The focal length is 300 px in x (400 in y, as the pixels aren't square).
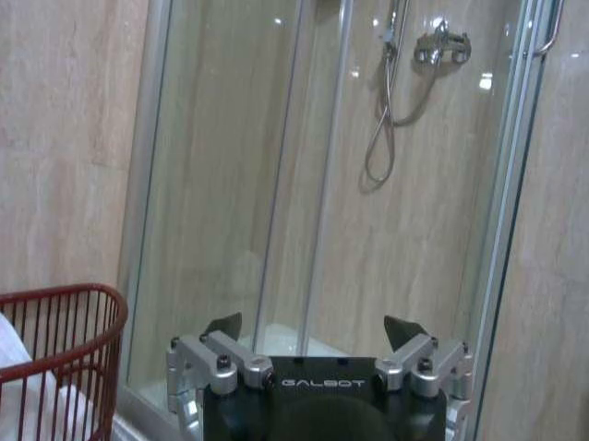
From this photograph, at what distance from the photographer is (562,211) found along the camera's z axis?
1.065 metres

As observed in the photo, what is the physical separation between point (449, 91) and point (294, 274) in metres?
0.907

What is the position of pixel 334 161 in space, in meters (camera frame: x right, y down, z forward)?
(0.190, -0.208, 1.418)

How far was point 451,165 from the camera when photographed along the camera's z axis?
121.7 centimetres

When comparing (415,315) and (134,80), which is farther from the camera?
(415,315)

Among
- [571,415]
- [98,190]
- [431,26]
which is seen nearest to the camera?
[98,190]

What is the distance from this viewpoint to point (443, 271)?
1.211 meters

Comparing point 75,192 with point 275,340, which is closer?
point 75,192

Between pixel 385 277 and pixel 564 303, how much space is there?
2.024 feet

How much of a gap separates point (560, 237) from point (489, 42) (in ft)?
2.018

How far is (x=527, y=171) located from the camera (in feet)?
3.581

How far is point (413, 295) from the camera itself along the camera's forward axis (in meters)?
1.255

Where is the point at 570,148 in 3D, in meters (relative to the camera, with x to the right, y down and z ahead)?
(0.988, -0.191, 1.066)

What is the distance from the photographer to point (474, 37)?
1.207 m

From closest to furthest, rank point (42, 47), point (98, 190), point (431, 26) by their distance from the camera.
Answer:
point (42, 47) → point (98, 190) → point (431, 26)

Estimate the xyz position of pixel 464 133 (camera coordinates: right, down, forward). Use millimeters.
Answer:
(687, -264, 1205)

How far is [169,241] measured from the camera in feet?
2.568

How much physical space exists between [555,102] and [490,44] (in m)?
0.283

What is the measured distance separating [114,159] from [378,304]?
41.86 inches

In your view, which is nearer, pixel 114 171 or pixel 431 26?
pixel 114 171

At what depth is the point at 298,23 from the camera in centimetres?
129.5

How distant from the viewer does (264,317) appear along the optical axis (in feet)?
4.554

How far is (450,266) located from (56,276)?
1259mm
